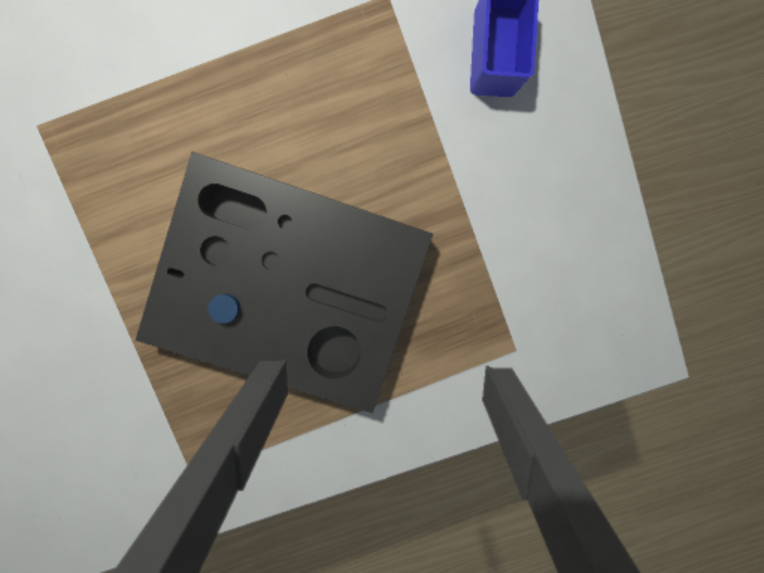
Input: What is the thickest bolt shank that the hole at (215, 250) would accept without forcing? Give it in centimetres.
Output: Approx. 2 centimeters
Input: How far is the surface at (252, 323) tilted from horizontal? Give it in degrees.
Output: Approx. 0 degrees
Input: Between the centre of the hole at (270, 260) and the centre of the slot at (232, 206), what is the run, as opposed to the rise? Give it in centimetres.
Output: Approx. 5 centimeters
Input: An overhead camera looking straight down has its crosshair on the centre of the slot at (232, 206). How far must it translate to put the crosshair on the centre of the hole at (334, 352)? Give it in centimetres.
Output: Approx. 13 centimeters
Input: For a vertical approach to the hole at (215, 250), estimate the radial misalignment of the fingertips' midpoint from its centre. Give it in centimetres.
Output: Approx. 12 centimeters
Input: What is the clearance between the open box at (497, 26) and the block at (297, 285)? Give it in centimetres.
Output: Approx. 11 centimeters
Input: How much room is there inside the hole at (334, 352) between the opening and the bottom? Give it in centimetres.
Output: Approx. 2 centimeters
